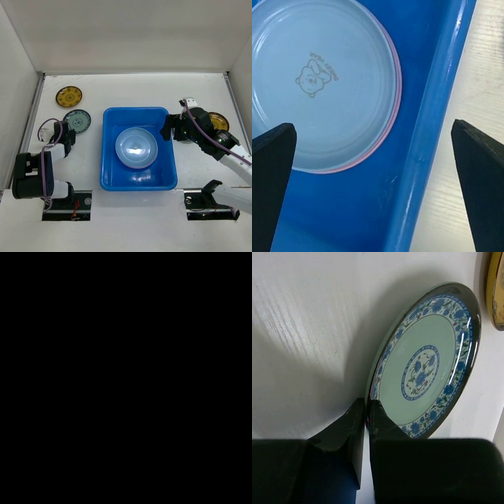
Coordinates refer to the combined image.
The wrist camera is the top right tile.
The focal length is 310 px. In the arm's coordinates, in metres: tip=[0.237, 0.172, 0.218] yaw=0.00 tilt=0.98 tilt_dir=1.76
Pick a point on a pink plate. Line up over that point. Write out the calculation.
Pink plate: at (399, 80)
Spot straight below the gripper: (429, 118)
Error right in the picture ≈ -0.023 m
Error up in the picture ≈ 0.039 m
Picture right, in the arm's axes = (cos(yaw), sin(yaw)) = (cos(0.00), sin(0.00)) = (1.000, 0.000)
Picture up, in the arm's axes = (-sin(yaw), cos(yaw)) = (0.000, 1.000)
Move = error right * picture right + error up * picture up = -0.023 * (1.000, 0.000) + 0.039 * (0.000, 1.000) = (-0.023, 0.039) m
New position = tip + move = (0.237, 0.172) + (-0.023, 0.039) = (0.214, 0.211) m
Distance to move = sqrt((-0.023)^2 + 0.039^2) = 0.045 m
Lined up already (within 0.02 m)? 0.045 >= 0.02, so no
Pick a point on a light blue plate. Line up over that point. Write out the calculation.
Light blue plate: at (313, 75)
Spot straight below the gripper: (429, 118)
Error right in the picture ≈ -0.124 m
Error up in the picture ≈ 0.050 m
Picture right, in the arm's axes = (cos(yaw), sin(yaw)) = (cos(0.00), sin(0.00)) = (1.000, 0.000)
Picture up, in the arm's axes = (-sin(yaw), cos(yaw)) = (0.000, 1.000)
Move = error right * picture right + error up * picture up = -0.124 * (1.000, 0.000) + 0.050 * (0.000, 1.000) = (-0.124, 0.050) m
New position = tip + move = (0.237, 0.172) + (-0.124, 0.050) = (0.113, 0.222) m
Distance to move = sqrt((-0.124)^2 + 0.050^2) = 0.134 m
Lined up already (within 0.02 m)? 0.134 >= 0.02, so no
